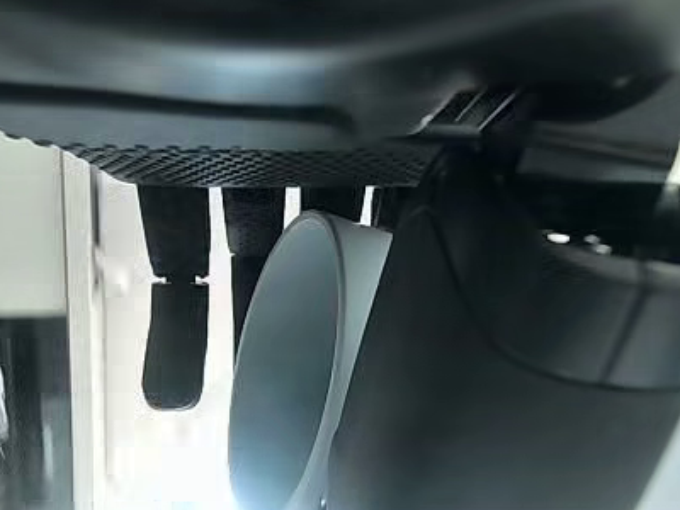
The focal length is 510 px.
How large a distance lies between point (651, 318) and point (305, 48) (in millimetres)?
44

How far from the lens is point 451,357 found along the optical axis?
0.203ft

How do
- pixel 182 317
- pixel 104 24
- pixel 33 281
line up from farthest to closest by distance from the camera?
pixel 33 281 > pixel 182 317 > pixel 104 24

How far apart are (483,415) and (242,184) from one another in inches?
2.86

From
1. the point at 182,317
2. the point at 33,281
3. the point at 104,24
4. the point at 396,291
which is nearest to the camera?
the point at 104,24

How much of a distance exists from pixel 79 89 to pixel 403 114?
0.04m

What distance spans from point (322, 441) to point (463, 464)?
1.43 inches

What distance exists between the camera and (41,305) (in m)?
0.95

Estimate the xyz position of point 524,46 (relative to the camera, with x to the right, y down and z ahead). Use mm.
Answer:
(17, -19, 51)

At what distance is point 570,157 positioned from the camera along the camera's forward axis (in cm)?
6.1

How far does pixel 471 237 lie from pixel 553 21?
0.02 metres

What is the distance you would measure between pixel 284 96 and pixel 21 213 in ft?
3.46

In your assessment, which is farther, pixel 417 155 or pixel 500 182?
pixel 417 155

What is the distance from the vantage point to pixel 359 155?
8.6 cm

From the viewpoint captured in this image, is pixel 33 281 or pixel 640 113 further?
pixel 33 281

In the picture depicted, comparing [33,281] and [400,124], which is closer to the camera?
[400,124]

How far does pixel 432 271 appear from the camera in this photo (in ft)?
0.21

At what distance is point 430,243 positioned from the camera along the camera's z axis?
2.52 inches

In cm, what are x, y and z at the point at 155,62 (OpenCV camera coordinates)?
(-1.8, -1.8, 4.9)

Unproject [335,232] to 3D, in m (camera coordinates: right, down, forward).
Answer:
(-0.001, -0.005, 0.115)

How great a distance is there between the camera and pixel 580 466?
0.06 m

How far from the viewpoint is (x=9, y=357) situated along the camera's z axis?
933mm

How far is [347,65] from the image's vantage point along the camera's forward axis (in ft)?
0.17
